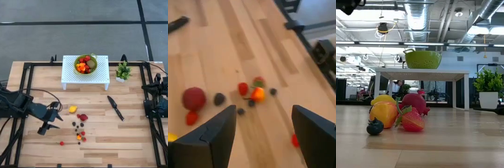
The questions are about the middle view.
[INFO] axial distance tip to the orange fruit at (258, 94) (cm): 18.5
